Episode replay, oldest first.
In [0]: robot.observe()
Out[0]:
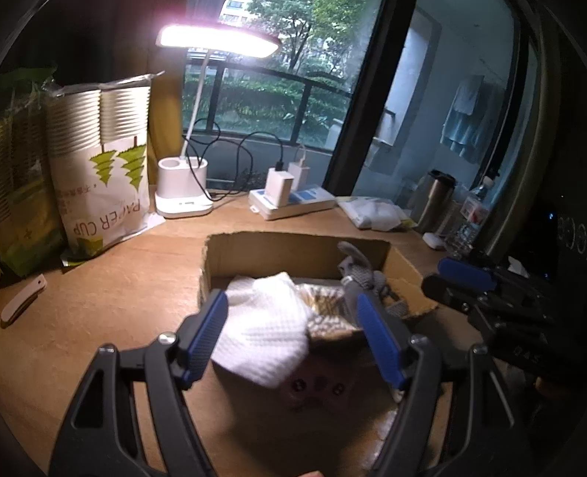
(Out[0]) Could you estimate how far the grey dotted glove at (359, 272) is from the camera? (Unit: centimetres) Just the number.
25.6
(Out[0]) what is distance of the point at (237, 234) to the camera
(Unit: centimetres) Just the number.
24.6
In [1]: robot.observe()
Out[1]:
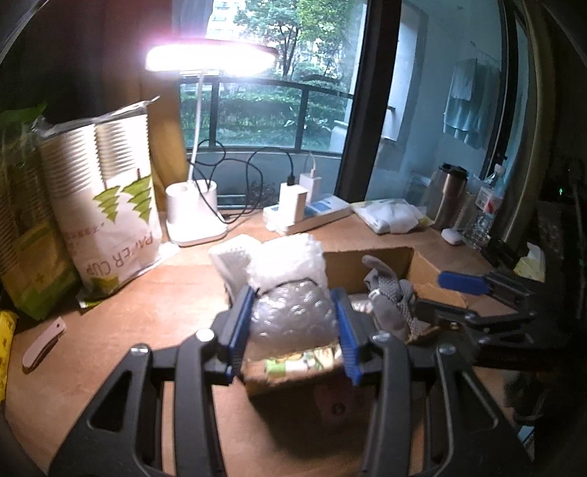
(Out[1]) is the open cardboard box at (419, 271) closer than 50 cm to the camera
Yep.
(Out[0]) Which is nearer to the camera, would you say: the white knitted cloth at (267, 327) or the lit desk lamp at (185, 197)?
white knitted cloth
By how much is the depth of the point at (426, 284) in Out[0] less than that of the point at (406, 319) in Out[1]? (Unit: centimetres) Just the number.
7.9
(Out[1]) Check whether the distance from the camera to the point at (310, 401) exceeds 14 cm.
Yep.
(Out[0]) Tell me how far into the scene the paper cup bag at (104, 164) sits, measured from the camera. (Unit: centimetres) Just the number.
18.1
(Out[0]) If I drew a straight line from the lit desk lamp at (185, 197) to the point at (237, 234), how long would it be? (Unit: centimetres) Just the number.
18.3
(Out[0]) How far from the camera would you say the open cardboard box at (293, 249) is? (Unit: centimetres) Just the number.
27.7
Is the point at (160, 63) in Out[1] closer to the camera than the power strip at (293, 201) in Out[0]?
Yep.
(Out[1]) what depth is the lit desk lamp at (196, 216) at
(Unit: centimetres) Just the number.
35.5
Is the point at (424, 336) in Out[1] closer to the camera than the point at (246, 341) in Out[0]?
Nope.
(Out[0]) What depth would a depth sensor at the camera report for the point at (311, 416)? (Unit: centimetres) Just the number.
16.3
